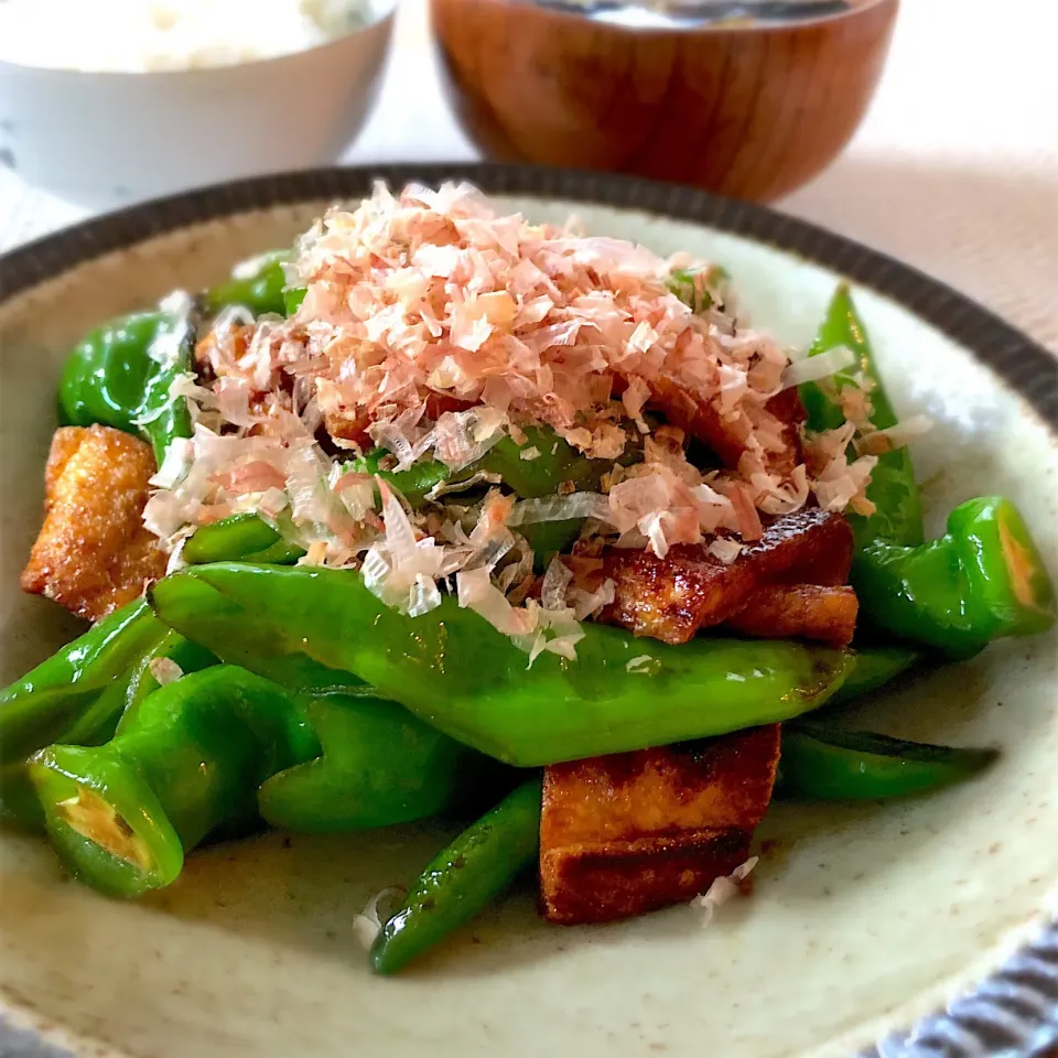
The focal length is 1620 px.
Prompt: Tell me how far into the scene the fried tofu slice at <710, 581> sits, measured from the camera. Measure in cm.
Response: 19.9

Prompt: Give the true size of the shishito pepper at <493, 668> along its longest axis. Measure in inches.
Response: 3.2

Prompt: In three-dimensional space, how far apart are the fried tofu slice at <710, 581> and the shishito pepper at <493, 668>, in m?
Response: 0.029

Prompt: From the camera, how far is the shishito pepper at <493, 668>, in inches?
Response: 7.8

